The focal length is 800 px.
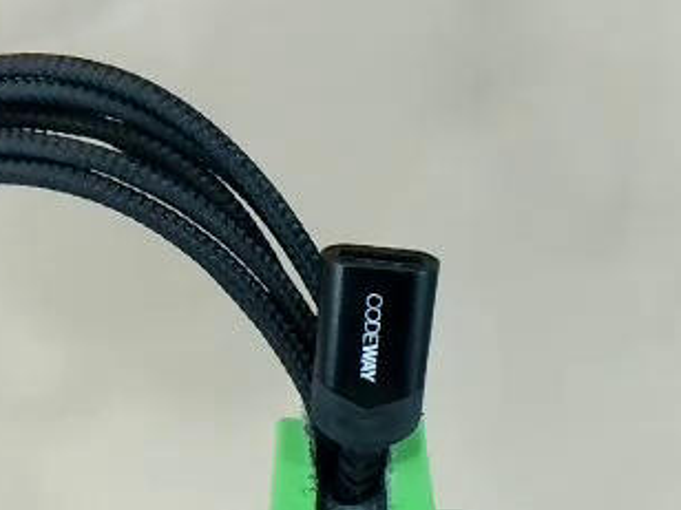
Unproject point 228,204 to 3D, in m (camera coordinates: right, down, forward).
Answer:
(-0.021, -0.010, 0.149)

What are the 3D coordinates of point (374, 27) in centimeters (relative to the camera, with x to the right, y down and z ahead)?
(1.5, -10.2, 34.8)

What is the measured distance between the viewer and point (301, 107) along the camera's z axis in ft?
1.14

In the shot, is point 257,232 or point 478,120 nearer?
point 257,232

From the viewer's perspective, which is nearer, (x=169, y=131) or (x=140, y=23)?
(x=169, y=131)

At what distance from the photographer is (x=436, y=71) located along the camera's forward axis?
1.151ft

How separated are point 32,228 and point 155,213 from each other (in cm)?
21.9

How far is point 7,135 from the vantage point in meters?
0.14

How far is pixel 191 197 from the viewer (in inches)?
5.71

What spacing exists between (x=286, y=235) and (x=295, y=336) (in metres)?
0.02

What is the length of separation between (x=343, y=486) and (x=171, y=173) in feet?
0.21

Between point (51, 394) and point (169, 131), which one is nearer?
point (169, 131)

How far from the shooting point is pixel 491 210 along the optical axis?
35.4 centimetres

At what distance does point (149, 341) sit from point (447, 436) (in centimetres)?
14.1

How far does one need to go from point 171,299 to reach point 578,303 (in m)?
0.18

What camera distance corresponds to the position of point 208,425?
34.6 cm

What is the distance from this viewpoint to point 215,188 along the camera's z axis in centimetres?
14.9

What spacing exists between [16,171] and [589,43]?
29.0cm

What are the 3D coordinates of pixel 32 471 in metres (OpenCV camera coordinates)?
(-0.142, 0.097, 0.340)

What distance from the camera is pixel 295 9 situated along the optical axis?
345 mm

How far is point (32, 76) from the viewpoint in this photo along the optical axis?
138mm
